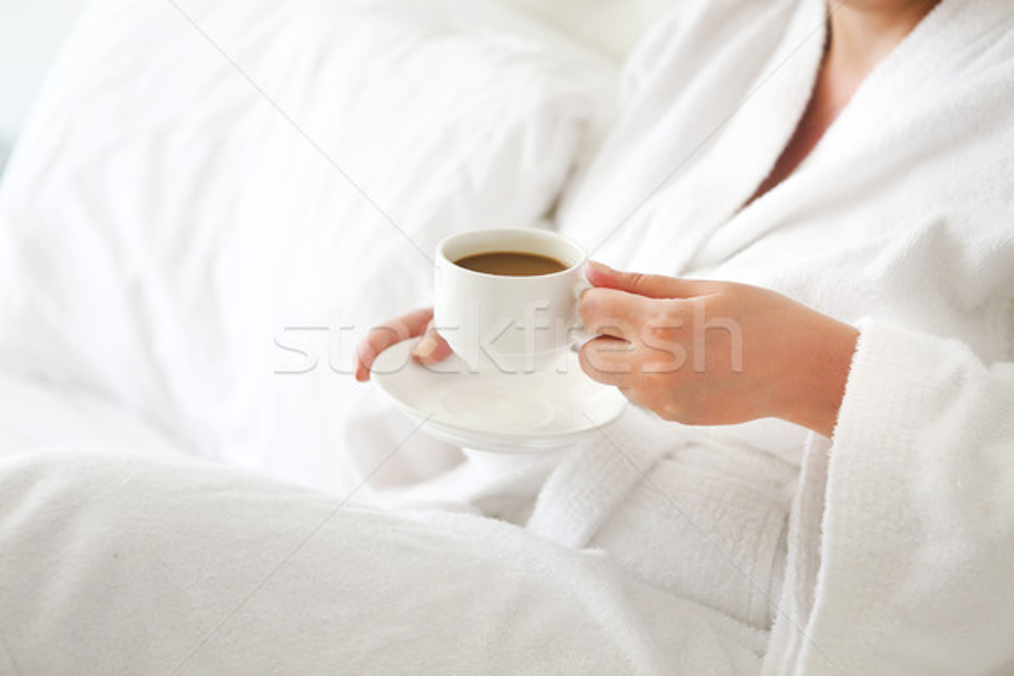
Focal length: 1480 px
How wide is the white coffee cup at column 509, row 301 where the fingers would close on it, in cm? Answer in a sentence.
Measured across, the white coffee cup at column 509, row 301 comes to 8.0 centimetres.
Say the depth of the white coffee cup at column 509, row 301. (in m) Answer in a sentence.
The camera is separated from the white coffee cup at column 509, row 301 by 0.803 metres.
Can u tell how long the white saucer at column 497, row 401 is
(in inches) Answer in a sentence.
The span of the white saucer at column 497, row 401 along its longest direction is 5.7 inches.
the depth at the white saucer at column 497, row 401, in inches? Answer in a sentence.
In this image, the depth of the white saucer at column 497, row 401 is roughly 35.6 inches.
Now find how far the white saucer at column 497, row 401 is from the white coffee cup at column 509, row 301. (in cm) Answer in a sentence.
The 3D distance between the white coffee cup at column 509, row 301 and the white saucer at column 497, row 401 comes to 11.7 centimetres.
